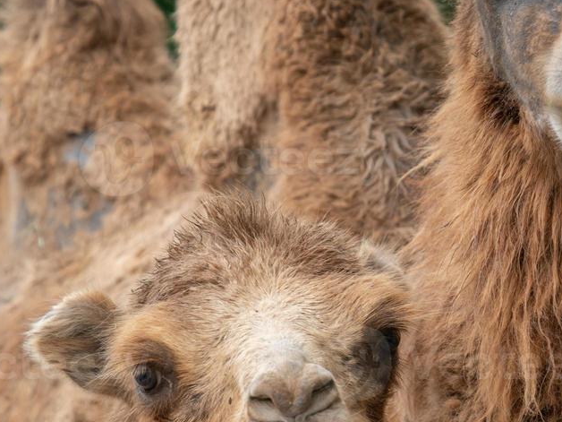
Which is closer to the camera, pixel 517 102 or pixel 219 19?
pixel 517 102

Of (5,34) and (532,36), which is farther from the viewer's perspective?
(5,34)

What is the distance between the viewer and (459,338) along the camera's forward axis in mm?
7260

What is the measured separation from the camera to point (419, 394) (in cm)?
736

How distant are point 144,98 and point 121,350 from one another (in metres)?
4.34

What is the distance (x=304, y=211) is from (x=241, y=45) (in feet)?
3.61

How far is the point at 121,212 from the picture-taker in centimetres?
1021

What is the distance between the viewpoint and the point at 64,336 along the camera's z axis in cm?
696

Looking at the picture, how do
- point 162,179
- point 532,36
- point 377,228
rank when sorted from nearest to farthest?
1. point 532,36
2. point 377,228
3. point 162,179

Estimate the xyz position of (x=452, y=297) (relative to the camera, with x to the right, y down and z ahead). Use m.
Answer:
(0.43, 0.22, 7.34)

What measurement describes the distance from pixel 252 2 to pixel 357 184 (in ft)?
3.80

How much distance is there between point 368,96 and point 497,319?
80.2 inches

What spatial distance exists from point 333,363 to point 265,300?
25cm

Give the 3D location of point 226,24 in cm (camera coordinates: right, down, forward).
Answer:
(-18, -62, 970)

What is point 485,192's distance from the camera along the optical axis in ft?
24.0

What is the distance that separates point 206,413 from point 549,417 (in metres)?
1.02

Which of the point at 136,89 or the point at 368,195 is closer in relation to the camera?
the point at 368,195

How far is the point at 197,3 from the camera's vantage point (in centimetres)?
996

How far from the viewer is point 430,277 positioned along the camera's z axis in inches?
296

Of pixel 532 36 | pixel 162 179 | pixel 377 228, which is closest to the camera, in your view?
pixel 532 36

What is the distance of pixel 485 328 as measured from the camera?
7143 mm

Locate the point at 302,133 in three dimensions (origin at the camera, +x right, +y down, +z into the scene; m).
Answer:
(0.07, -0.24, 9.01)

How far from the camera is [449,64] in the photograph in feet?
26.4
